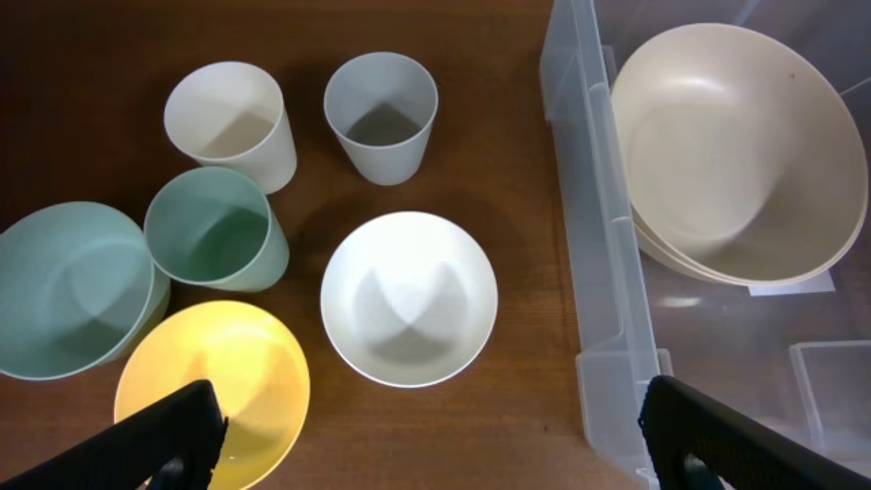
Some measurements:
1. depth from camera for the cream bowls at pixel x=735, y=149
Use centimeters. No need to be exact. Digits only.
38
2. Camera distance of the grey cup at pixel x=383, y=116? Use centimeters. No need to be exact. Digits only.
37
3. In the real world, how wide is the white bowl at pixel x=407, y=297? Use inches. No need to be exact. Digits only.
5
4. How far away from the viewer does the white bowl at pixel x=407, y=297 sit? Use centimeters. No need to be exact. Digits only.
34
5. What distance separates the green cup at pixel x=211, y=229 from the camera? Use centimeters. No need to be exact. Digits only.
33
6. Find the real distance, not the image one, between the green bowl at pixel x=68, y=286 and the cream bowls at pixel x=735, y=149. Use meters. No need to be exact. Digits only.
0.56
